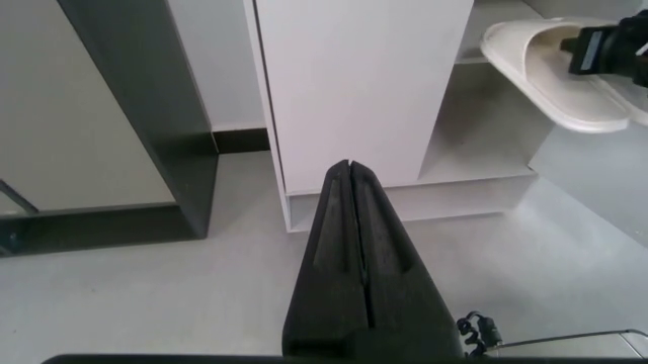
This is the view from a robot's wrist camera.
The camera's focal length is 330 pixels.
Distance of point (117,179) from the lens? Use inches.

about 16.3 in

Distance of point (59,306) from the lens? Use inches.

about 18.9 in

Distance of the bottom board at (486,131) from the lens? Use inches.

about 21.1 in

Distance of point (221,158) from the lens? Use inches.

about 26.4 in

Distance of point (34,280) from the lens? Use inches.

about 19.8 in

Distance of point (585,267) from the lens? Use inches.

about 20.4 in

